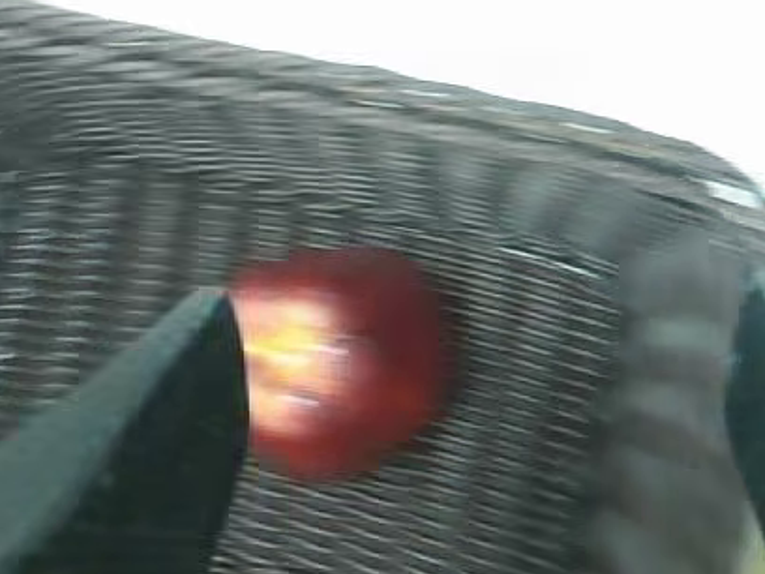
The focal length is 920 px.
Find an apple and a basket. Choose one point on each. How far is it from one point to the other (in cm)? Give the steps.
Apple: pixel (342, 327), depth ≈ 26.6 cm
Basket: pixel (96, 167), depth ≈ 29.6 cm
Offset in the image plane ≈ 9.5 cm
Depth offset = 29.6 − 26.6 = 3.0 cm
Distance = √(offset in the image plane² + depth offset²) = √(9.5² + 3.0²) = 10.0 cm
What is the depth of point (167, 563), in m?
0.09
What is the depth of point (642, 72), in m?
0.27
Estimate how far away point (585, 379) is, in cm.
27.2
